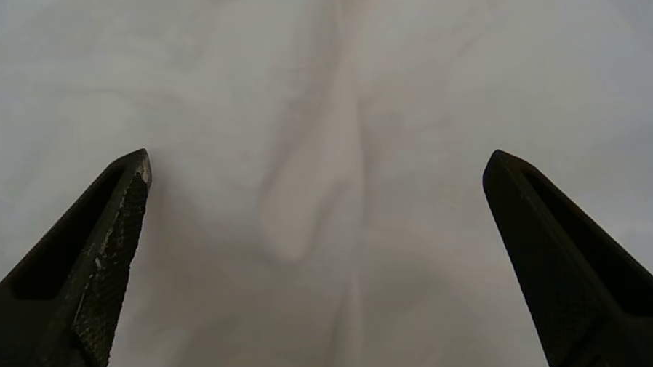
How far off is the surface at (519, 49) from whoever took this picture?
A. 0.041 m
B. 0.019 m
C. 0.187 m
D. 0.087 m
C. 0.187 m
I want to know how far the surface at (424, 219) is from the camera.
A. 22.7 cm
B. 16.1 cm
B. 16.1 cm
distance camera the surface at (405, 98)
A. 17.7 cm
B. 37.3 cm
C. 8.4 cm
A. 17.7 cm
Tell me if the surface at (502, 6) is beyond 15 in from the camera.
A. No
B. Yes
A. No
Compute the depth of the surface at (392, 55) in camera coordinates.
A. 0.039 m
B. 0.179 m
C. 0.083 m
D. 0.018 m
B. 0.179 m
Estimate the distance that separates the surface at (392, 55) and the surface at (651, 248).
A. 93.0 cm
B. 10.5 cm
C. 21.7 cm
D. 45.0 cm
B. 10.5 cm
